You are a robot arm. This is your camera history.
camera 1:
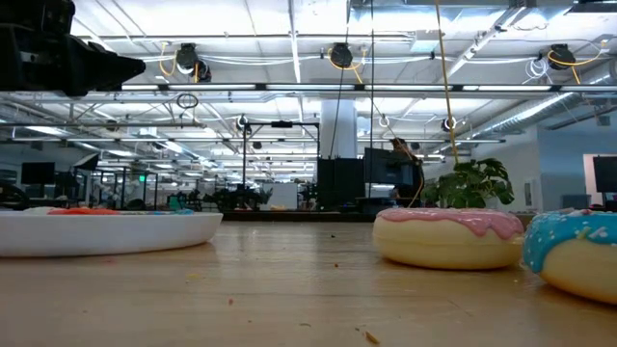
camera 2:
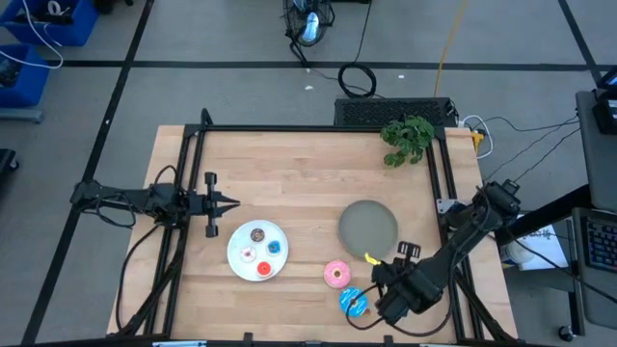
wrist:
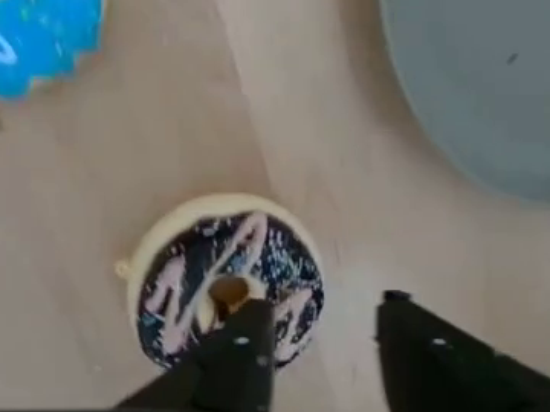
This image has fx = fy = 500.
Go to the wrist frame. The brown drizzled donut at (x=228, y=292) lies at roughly 0.220 m from the camera.
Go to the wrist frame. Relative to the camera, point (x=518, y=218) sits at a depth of 0.259 m.
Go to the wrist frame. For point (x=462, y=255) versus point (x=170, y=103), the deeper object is point (x=462, y=255).
